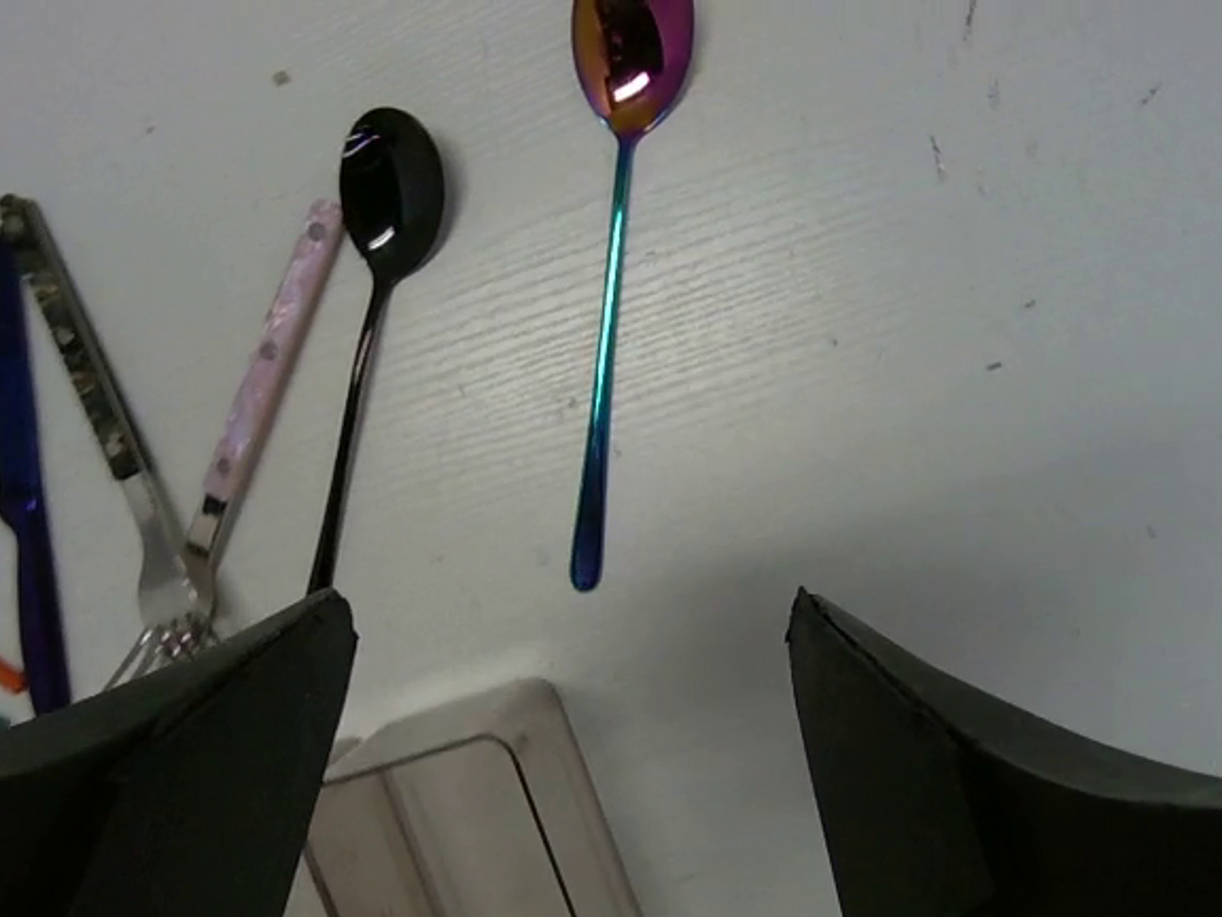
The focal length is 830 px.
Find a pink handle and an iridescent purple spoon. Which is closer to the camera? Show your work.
Pink handle: pixel (315, 253), depth ≈ 29.5 cm
Iridescent purple spoon: pixel (631, 43), depth ≈ 25.6 cm
Comparison: 25.6 < 29.5
Closer: iridescent purple spoon
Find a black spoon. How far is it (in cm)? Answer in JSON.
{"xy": [389, 160], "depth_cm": 27.2}
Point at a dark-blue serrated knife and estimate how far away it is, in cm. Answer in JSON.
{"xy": [22, 508], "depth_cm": 32.9}
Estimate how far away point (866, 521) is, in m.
0.28
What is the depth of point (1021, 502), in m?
0.27
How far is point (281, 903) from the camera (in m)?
0.12
